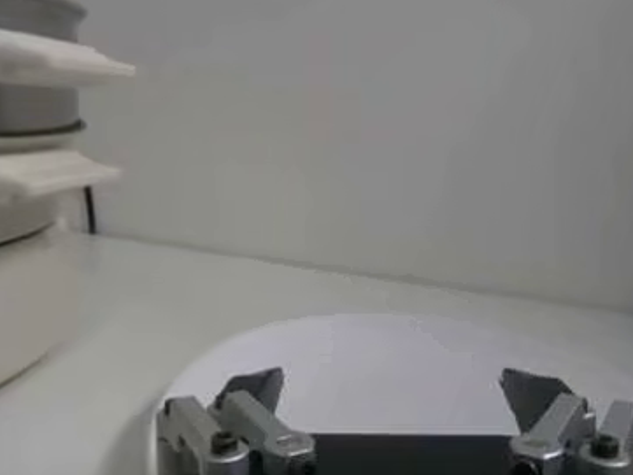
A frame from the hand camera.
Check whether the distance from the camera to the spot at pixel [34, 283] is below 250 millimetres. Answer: no
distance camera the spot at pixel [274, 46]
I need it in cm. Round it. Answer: It's about 59 centimetres away.
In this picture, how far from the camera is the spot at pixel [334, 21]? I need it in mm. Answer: I'd estimate 579 millimetres.
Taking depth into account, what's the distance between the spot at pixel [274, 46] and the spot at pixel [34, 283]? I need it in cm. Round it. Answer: Roughly 35 centimetres.
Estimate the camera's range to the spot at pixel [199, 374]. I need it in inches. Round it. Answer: I'd estimate 14 inches.
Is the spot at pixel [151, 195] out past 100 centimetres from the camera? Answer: no
